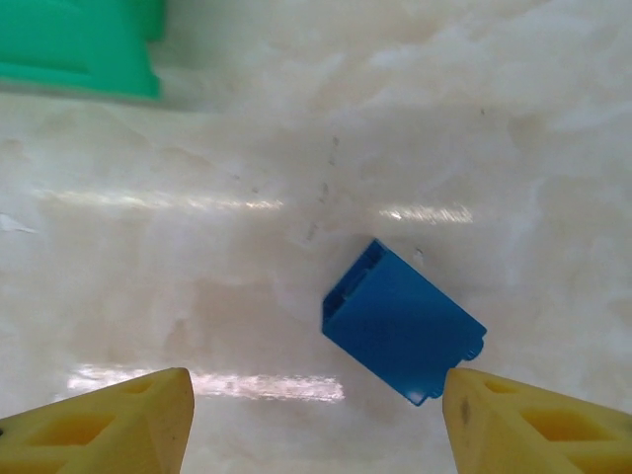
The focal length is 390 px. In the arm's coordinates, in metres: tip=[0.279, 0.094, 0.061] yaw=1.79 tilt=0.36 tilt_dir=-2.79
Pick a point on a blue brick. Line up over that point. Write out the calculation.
Blue brick: at (400, 320)
Going straight down, the gripper lands at: (324, 321)
Error right in the picture ≈ 0.023 m
Error up in the picture ≈ 0.010 m
Picture right, in the arm's axes = (cos(yaw), sin(yaw)) = (cos(1.79), sin(1.79)) = (-0.217, 0.976)
Picture up, in the arm's axes = (-sin(yaw), cos(yaw)) = (-0.976, -0.217)
Move = error right × picture right + error up × picture up = 0.023 × (-0.217, 0.976) + 0.010 × (-0.976, -0.217) = (-0.015, 0.020) m
New position = tip + move = (0.279, 0.094) + (-0.015, 0.020) = (0.264, 0.114) m
Length of the move = √((-0.015)² + 0.020²) = 0.025 m
Lined up before moving (within 0.02 m)? 0.025 ≥ 0.02, so no
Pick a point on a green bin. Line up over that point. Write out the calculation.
Green bin: at (80, 44)
Going straight down, the gripper lands at: (324, 321)
Error right in the picture ≈ -0.061 m
Error up in the picture ≈ 0.084 m
Picture right, in the arm's axes = (cos(yaw), sin(yaw)) = (cos(1.79), sin(1.79)) = (-0.217, 0.976)
Picture up, in the arm's axes = (-sin(yaw), cos(yaw)) = (-0.976, -0.217)
Move = error right × picture right + error up × picture up = -0.061 × (-0.217, 0.976) + 0.084 × (-0.976, -0.217) = (-0.069, -0.078) m
New position = tip + move = (0.279, 0.094) + (-0.069, -0.078) = (0.210, 0.016) m
Length of the move = √((-0.069)² + (-0.078)²) = 0.104 m
Lined up before moving (within 0.02 m)? 0.104 ≥ 0.02, so no
